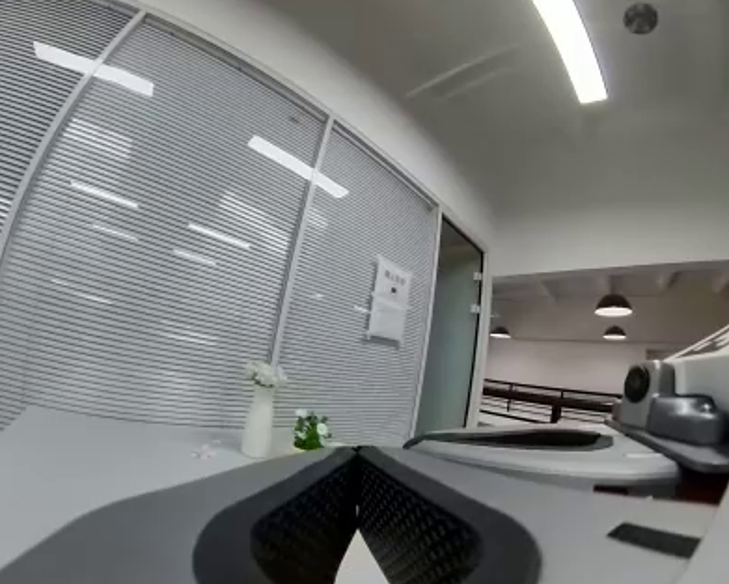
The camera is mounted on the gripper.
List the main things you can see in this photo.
Blinds, flowers, ceiling lights, a paper notice, a door, a railing, gripper fingers
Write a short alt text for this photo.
Gripper's view of an office with glass partitions and blinds
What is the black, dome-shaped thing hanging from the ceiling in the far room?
A pendant lamp
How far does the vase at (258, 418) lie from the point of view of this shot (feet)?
Somewhere near 2.7 feet.
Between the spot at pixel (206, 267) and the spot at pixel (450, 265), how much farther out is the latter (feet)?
The spot at pixel (450, 265) is farther by 6.5 feet.
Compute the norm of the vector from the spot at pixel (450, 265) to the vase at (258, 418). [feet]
Just about 8.6 feet.
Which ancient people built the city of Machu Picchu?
The Inca
